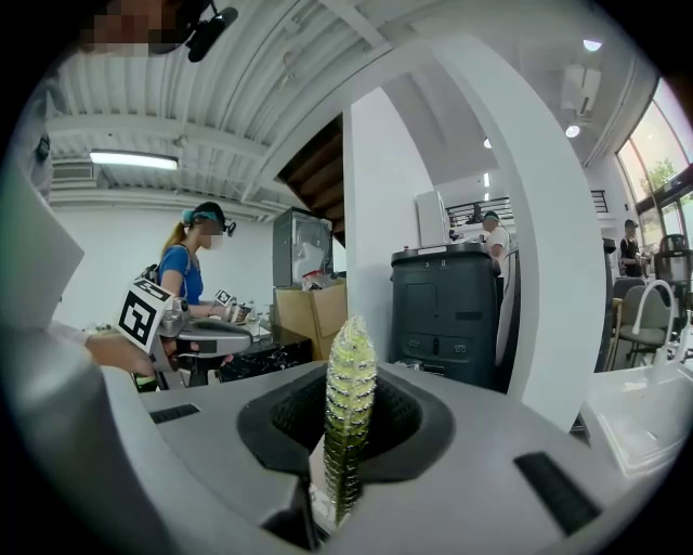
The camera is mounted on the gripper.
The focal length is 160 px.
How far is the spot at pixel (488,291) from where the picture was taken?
0.63 metres or so.
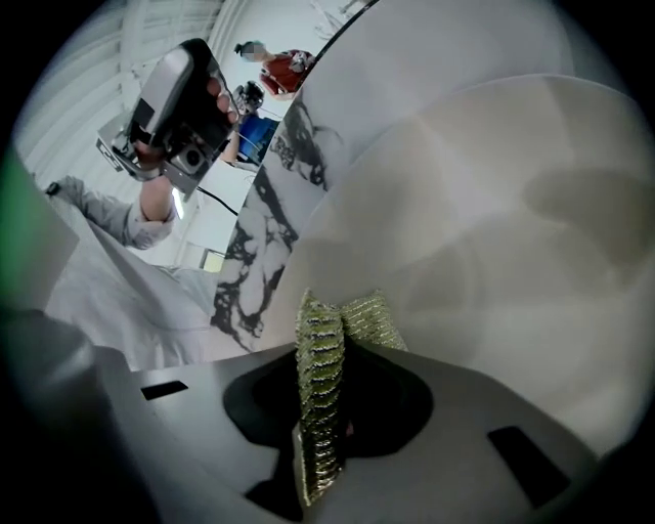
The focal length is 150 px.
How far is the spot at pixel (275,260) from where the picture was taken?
0.13 metres or so.
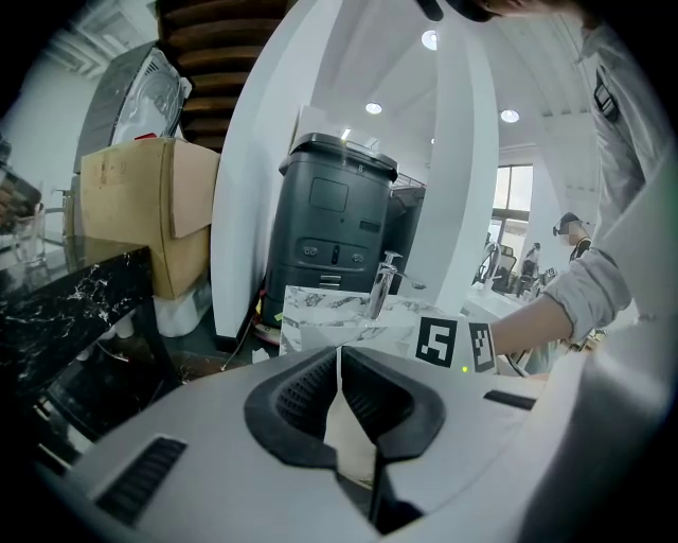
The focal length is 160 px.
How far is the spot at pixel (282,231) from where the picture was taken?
0.68 metres or so.
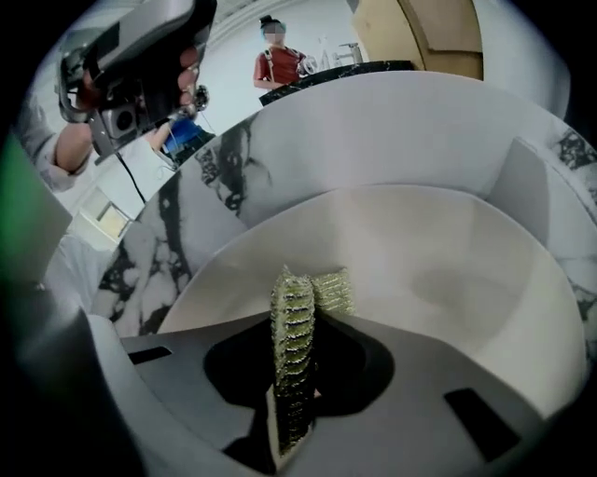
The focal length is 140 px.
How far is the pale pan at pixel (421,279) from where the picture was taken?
0.11 metres or so.
